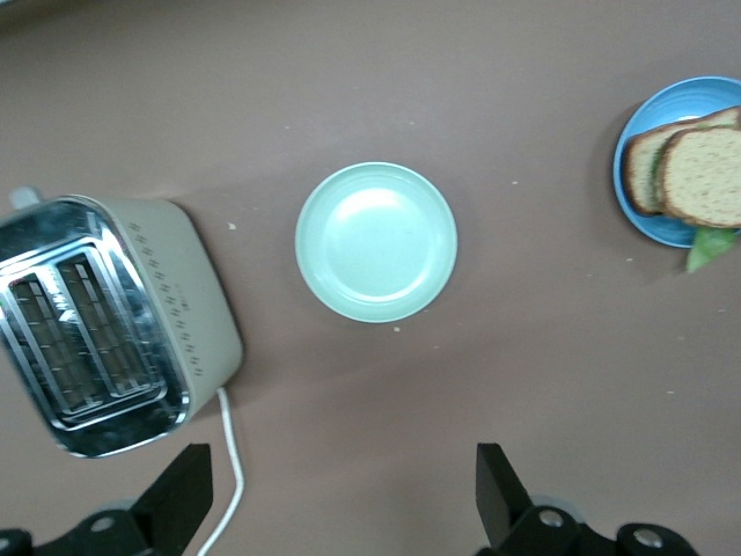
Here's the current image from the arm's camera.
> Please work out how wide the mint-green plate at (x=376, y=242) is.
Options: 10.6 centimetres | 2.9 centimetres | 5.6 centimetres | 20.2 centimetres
20.2 centimetres
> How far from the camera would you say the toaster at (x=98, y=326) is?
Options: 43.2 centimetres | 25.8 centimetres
43.2 centimetres
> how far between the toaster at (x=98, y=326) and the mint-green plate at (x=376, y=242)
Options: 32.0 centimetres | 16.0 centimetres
32.0 centimetres
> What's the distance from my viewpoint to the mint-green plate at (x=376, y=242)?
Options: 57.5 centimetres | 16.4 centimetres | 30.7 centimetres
57.5 centimetres
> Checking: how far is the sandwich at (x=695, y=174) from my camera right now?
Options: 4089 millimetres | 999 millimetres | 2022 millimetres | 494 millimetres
494 millimetres
